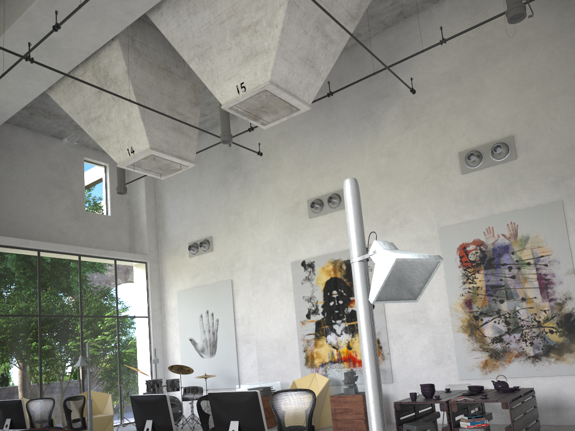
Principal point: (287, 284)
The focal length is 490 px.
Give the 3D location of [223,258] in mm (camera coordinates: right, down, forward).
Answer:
(-1860, -742, 14266)

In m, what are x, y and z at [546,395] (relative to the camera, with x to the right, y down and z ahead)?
(4.52, 1.95, 8.62)

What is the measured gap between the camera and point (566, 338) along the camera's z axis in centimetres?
848

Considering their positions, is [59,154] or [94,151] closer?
[59,154]

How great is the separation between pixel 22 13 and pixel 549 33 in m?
9.36

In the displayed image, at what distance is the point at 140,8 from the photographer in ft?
28.4

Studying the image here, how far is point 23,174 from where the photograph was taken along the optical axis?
44.9ft

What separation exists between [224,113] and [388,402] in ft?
21.9

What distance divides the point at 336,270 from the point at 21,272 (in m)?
25.5

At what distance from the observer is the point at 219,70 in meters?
8.44

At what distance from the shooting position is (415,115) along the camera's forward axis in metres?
10.4

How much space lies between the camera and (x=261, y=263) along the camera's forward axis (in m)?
12.8

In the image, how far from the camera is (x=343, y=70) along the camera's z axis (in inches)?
457

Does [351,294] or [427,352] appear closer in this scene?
[427,352]

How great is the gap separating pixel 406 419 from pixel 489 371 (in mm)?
2729

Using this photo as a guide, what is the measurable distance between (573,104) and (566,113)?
181 mm

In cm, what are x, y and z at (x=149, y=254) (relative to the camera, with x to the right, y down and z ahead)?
(-440, -94, 1569)

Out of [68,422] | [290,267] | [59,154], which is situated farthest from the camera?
[59,154]

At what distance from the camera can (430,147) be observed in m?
10.2

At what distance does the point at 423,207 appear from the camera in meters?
10.2

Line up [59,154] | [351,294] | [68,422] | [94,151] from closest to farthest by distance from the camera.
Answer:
1. [68,422]
2. [351,294]
3. [59,154]
4. [94,151]

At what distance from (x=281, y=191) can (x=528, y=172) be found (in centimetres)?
576

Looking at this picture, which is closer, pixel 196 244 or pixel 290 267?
pixel 290 267
